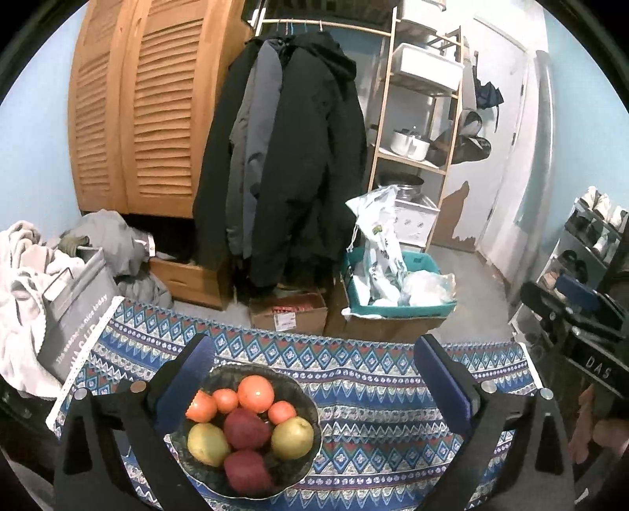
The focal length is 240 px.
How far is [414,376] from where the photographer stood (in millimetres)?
445

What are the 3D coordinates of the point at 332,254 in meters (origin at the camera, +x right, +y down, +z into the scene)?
(0.059, -0.032, 0.730)

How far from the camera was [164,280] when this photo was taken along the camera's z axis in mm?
883

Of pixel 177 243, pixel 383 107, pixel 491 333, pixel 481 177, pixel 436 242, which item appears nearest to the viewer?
pixel 383 107

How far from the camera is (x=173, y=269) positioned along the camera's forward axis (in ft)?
2.806

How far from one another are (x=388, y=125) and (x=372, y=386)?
1027 mm

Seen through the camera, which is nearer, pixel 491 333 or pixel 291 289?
pixel 291 289

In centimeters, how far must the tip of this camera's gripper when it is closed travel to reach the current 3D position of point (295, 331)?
75.3

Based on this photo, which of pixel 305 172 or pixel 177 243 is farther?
pixel 177 243

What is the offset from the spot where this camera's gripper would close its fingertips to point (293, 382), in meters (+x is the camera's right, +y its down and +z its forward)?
(-0.032, 0.161, 0.238)

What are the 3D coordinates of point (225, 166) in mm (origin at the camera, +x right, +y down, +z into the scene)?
(-228, -256, 565)

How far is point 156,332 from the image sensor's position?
43.6 cm

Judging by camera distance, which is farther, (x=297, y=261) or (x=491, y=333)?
(x=491, y=333)

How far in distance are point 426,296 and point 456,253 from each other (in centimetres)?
135.0

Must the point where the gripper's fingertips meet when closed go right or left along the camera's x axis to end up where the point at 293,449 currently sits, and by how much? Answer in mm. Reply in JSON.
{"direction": "left", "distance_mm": 28}

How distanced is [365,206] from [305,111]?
289 millimetres

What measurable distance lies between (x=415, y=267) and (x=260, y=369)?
70.5cm

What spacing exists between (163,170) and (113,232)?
0.883 feet

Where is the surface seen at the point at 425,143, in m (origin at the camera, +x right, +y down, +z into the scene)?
(0.413, -0.446, 0.737)

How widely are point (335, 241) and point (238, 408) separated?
0.520 meters

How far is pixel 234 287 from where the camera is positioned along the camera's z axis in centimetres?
100.8

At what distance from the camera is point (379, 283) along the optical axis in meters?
0.700

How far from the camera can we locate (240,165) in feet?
1.807

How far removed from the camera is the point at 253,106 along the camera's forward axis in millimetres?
493

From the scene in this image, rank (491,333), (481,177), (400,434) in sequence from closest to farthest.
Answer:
(400,434) → (491,333) → (481,177)

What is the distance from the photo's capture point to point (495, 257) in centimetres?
158.7

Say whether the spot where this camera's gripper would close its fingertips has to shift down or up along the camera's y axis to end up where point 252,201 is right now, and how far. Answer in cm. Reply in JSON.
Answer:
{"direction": "up", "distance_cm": 19.7}
